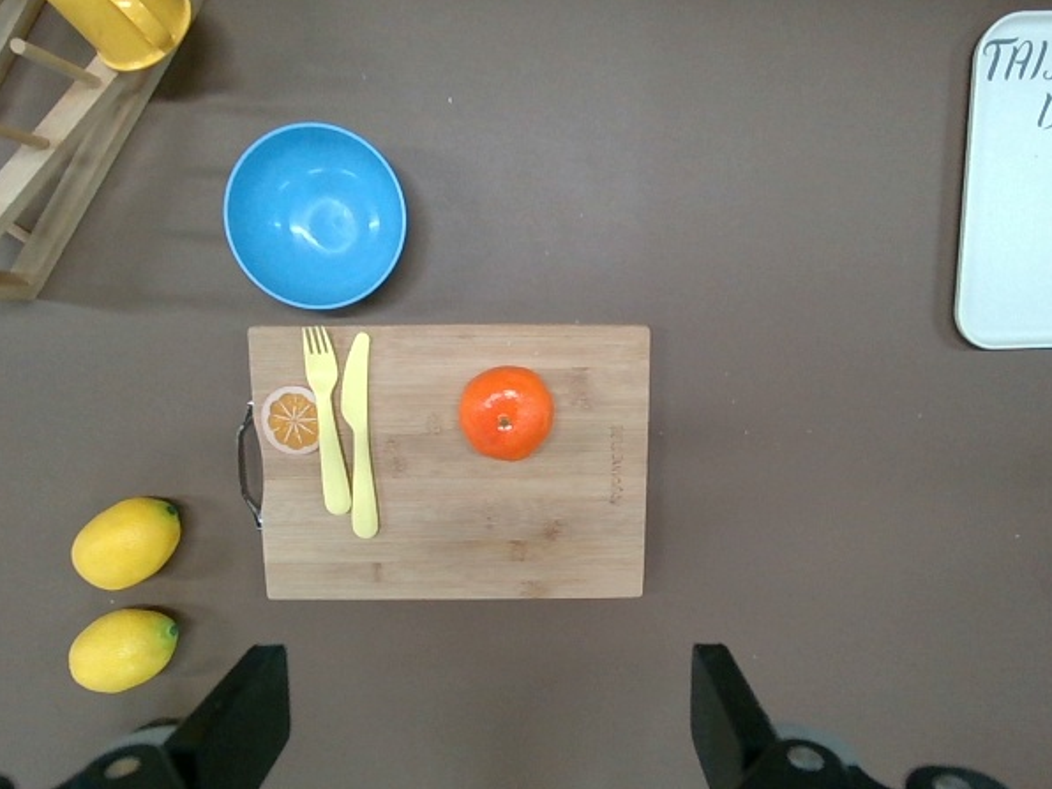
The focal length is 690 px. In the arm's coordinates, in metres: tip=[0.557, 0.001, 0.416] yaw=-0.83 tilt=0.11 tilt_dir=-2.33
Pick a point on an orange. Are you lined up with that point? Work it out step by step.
Orange: at (507, 401)
Spot straight below the gripper: (517, 392)
Error right in the picture ≈ -0.008 m
Error up in the picture ≈ -0.006 m
Picture right, in the arm's axes = (cos(yaw), sin(yaw)) = (cos(-0.83), sin(-0.83)) = (0.675, -0.738)
Picture up, in the arm's axes = (-sin(yaw), cos(yaw)) = (0.738, 0.675)
Move = error right × picture right + error up × picture up = -0.008 × (0.675, -0.738) + (-0.006) × (0.738, 0.675) = (-0.010, 0.002) m
Goal = tip + move = (0.557, 0.001) + (-0.010, 0.002) = (0.547, 0.003) m
Length of the move = √((-0.010)² + 0.002²) = 0.010 m
Lined up (within 0.02 m)? 0.010 < 0.02, so yes
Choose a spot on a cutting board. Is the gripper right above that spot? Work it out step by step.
Cutting board: at (548, 525)
Spot straight below the gripper: (517, 392)
Error right in the picture ≈ 0.022 m
Error up in the picture ≈ -0.124 m
Picture right, in the arm's axes = (cos(yaw), sin(yaw)) = (cos(-0.83), sin(-0.83)) = (0.675, -0.738)
Picture up, in the arm's axes = (-sin(yaw), cos(yaw)) = (0.738, 0.675)
Move = error right × picture right + error up × picture up = 0.022 × (0.675, -0.738) + (-0.124) × (0.738, 0.675) = (-0.077, -0.100) m
Goal = tip + move = (0.557, 0.001) + (-0.077, -0.100) = (0.480, -0.099) m
Length of the move = √((-0.077)² + (-0.100)²) = 0.126 m
Lined up (within 0.02 m)? 0.126 ≥ 0.02, so no
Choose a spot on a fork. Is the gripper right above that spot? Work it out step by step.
Fork: at (320, 359)
Spot straight below the gripper: (517, 392)
Error right in the picture ≈ -0.161 m
Error up in the picture ≈ 0.021 m
Picture right, in the arm's axes = (cos(yaw), sin(yaw)) = (cos(-0.83), sin(-0.83)) = (0.675, -0.738)
Picture up, in the arm's axes = (-sin(yaw), cos(yaw)) = (0.738, 0.675)
Move = error right × picture right + error up × picture up = -0.161 × (0.675, -0.738) + 0.021 × (0.738, 0.675) = (-0.093, 0.133) m
Goal = tip + move = (0.557, 0.001) + (-0.093, 0.133) = (0.464, 0.134) m
Length of the move = √((-0.093)² + 0.133²) = 0.162 m
Lined up (within 0.02 m)? 0.162 ≥ 0.02, so no
